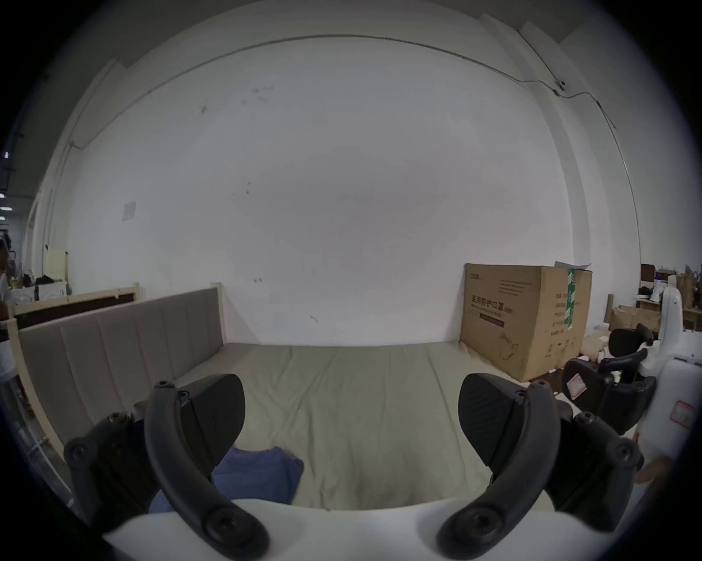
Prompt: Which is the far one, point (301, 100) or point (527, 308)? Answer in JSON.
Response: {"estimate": "point (301, 100)"}

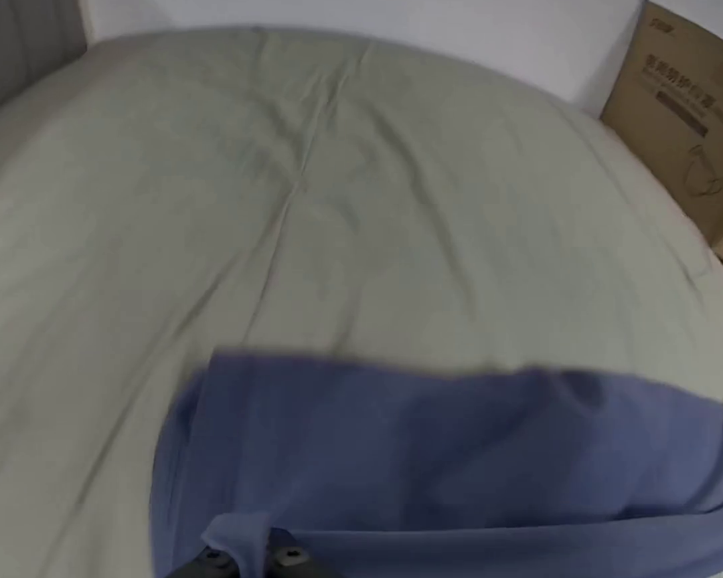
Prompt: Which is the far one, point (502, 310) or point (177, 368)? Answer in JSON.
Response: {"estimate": "point (502, 310)"}

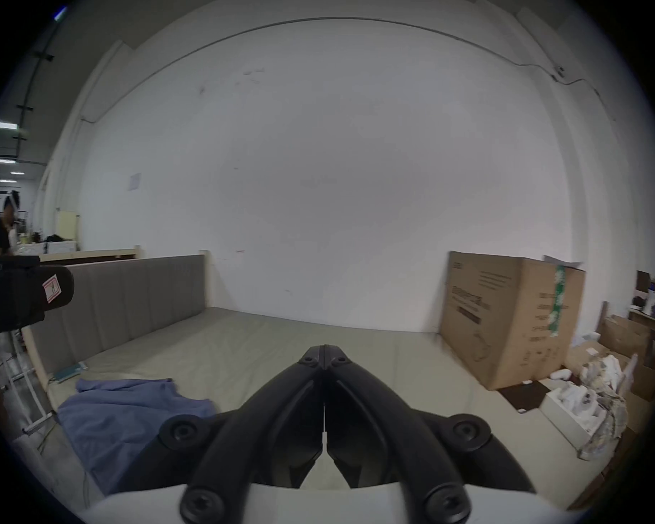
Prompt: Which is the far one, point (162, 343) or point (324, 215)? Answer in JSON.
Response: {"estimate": "point (324, 215)"}

